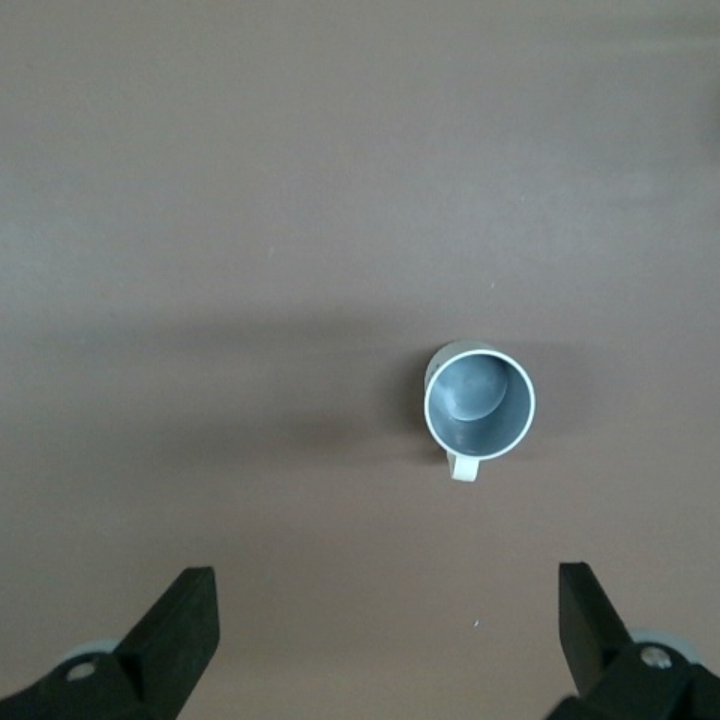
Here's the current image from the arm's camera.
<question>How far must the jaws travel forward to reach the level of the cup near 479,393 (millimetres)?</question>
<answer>About 353 mm</answer>
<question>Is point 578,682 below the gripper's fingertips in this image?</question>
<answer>Yes</answer>
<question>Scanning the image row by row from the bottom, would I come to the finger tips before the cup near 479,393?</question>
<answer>Yes</answer>
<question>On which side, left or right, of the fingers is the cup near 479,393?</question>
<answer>Right</answer>
